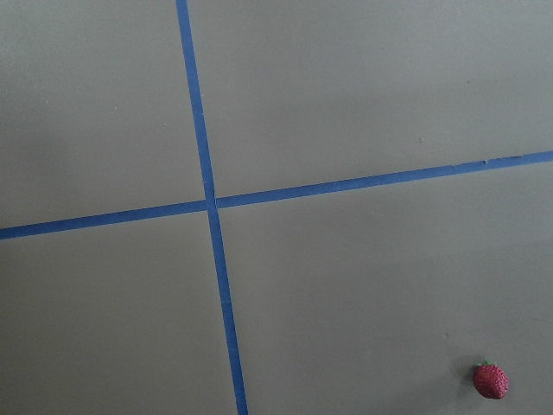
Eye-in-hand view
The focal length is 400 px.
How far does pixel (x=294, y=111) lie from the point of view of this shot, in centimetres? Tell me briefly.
38 centimeters.

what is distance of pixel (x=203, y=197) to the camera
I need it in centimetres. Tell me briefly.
That's 38 centimeters.

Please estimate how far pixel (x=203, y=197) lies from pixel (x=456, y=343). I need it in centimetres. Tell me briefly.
Estimated: 28 centimeters.

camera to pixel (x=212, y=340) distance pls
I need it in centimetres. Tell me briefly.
38 centimeters or so.

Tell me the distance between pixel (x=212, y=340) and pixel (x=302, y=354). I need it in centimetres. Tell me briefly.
Best guess: 9 centimeters.

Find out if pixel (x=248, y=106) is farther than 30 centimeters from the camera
Yes

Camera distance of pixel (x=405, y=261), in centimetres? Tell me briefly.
39 centimeters.

